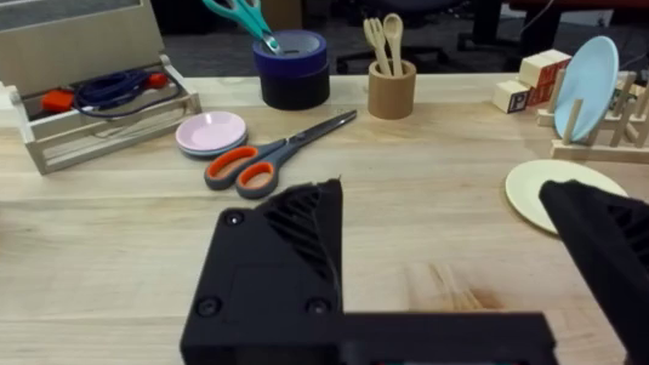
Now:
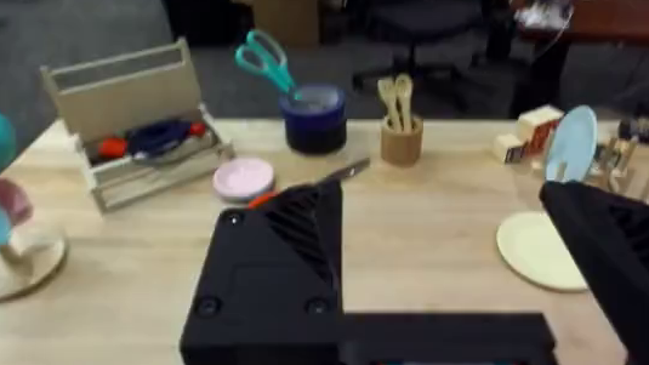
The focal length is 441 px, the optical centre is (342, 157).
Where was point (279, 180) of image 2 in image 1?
[253, 135]
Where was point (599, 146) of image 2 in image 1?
[615, 88]
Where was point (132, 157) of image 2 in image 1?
[80, 109]
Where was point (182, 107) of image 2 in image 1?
[142, 60]
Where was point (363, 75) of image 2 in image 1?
[347, 58]
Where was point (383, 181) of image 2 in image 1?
[373, 133]
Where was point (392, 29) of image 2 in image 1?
[377, 6]
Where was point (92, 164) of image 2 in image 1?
[31, 117]
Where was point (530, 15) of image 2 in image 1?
out of view
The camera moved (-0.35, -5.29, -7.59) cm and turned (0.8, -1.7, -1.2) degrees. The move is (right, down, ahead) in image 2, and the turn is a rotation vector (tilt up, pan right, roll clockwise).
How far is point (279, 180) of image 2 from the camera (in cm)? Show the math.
Match in image 1: (253, 135)
Lens distortion: small
Without the rotation = (253, 135) rotated by (-0.8, 1.7, 1.2) degrees = (267, 140)
Disparity in y = 140 - 180 = -40 px
Pixels from centre = 140 - 157 = -17 px
Depth = (focal length * move down - pixels from centre * move ahead) / disparity = (441 * (-5.29) - (-17) * (-7.59)) / (-40) = (-2332.89 - 129.03) / (-40) = -2461.92 / (-40) = 61.5 cm
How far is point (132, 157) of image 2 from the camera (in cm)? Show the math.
Match in image 1: (80, 109)
Lens distortion: small
Without the rotation = (80, 109) rotated by (-0.8, 1.7, 1.2) degrees = (99, 111)
Disparity in y = 111 - 157 = -46 px
Pixels from centre = 111 - 157 = -46 px
Depth = (focal length * move down - pixels from centre * move ahead) / disparity = (441 * (-5.29) - (-46) * (-7.59)) / (-46) = (-2332.89 - 349.14) / (-46) = -2682.03 / (-46) = 58.3 cm
